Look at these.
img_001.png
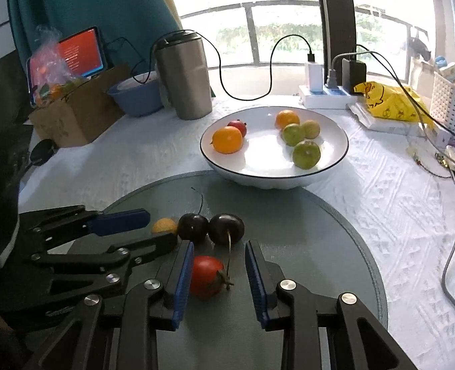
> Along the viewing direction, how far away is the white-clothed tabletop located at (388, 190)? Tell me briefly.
The camera is 0.175 meters from the white-clothed tabletop located at (388, 190).
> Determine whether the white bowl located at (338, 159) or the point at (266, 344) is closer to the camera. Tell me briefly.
The closer one is the point at (266, 344).
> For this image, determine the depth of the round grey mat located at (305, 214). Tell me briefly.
Close to 0.176 meters.
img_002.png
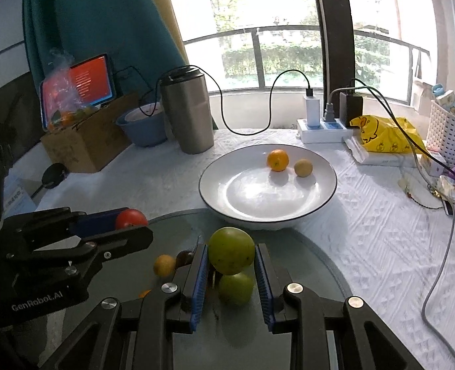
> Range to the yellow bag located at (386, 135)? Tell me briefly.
Close to 0.245 meters.
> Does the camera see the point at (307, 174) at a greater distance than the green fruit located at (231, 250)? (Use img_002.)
yes
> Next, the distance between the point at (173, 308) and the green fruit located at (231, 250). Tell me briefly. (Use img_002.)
About 0.049 meters.
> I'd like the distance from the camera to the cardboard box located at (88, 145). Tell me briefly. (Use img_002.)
Roughly 0.379 meters.
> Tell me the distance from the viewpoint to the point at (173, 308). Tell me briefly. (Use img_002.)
Its depth is about 0.067 meters.
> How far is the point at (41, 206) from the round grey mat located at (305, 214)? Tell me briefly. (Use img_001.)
Just about 0.407 meters.
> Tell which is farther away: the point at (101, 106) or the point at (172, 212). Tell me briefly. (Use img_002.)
The point at (101, 106) lies farther out.
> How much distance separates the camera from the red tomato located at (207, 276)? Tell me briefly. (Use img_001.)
Roughly 0.122 meters.
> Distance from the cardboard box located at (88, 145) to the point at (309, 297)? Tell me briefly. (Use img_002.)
It comes to 0.488 meters.
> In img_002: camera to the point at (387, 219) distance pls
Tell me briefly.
Looks like 0.189 meters.
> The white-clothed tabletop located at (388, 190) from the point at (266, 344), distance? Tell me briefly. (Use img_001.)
0.194 meters or so.
